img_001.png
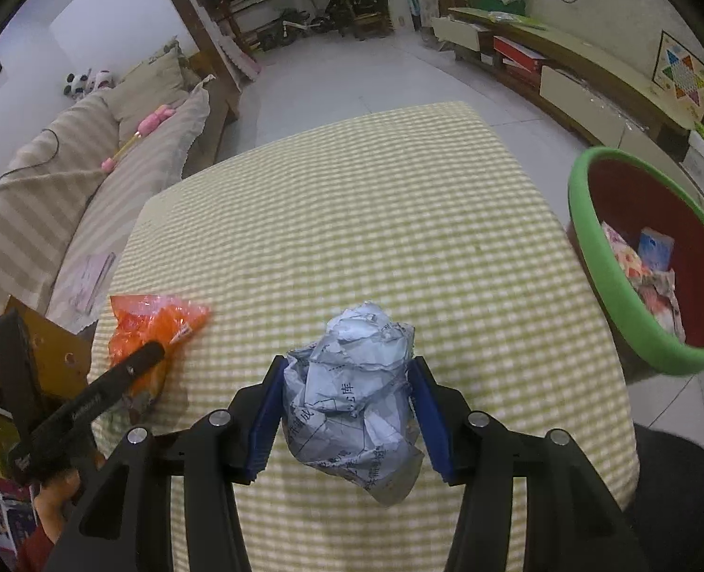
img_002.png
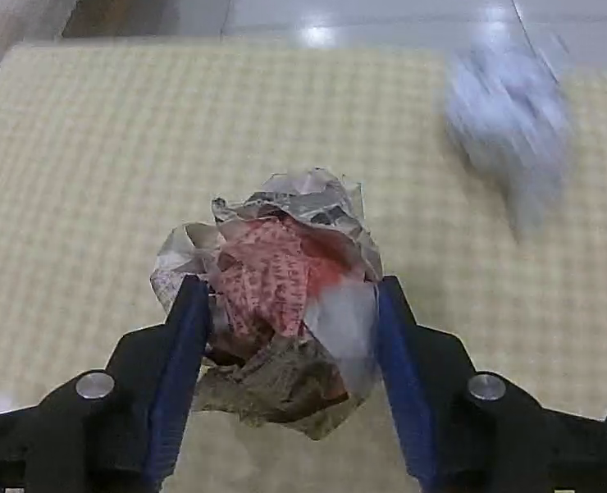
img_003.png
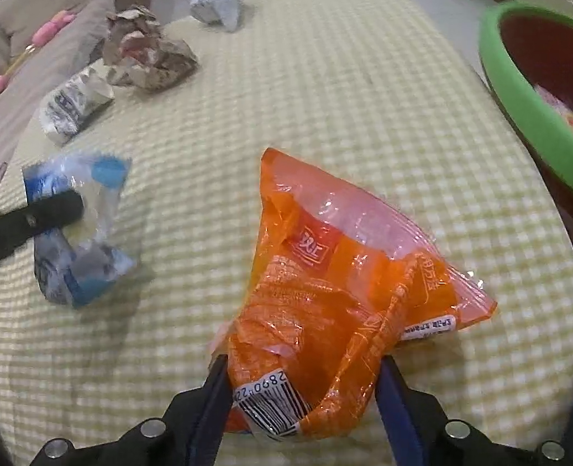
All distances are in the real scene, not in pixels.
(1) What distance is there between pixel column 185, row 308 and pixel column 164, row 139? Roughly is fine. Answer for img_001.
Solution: 954mm
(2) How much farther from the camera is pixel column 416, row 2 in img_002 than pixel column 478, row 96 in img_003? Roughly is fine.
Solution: 694mm
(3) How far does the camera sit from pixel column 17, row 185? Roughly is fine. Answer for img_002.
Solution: 251mm
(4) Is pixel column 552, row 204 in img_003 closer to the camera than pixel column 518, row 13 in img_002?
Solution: yes
